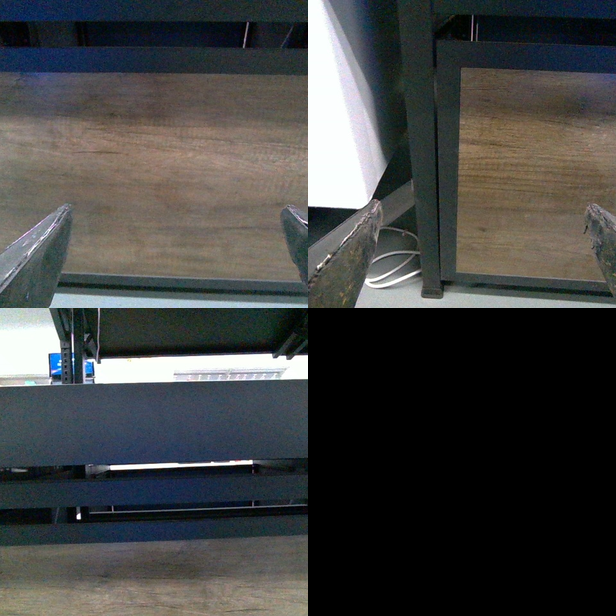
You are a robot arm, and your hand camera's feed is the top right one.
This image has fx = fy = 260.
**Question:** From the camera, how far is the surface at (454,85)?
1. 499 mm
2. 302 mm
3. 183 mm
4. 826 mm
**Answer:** 2. 302 mm

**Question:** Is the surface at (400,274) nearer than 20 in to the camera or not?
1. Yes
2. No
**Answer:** 2. No

